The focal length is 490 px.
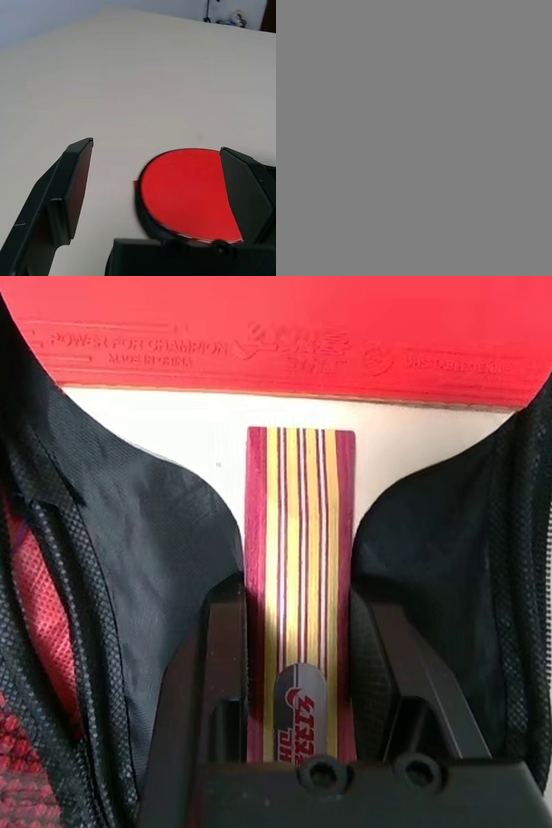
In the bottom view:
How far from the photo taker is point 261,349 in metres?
0.118

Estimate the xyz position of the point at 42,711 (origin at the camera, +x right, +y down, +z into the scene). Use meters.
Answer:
(-0.060, 0.041, 0.124)

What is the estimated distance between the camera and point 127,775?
5.05 inches

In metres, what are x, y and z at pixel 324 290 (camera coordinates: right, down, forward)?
(0.011, -0.061, 0.113)

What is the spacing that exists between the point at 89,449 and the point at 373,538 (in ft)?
0.254

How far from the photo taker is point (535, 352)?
0.401 ft

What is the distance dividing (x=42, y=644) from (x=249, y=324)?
9.6 centimetres

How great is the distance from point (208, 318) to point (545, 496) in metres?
0.096

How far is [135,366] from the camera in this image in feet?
0.392

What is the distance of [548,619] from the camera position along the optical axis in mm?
127

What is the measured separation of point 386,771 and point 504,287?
0.113m

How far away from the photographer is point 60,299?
11.3 centimetres

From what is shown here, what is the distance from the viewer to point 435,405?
12.6cm

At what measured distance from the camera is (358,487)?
12.7 centimetres

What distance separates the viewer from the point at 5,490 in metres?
0.126

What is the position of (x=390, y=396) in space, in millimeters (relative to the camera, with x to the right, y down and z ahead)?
(29, -39, 123)

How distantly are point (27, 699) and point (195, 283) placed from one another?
0.110 meters

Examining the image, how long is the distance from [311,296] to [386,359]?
2.4cm
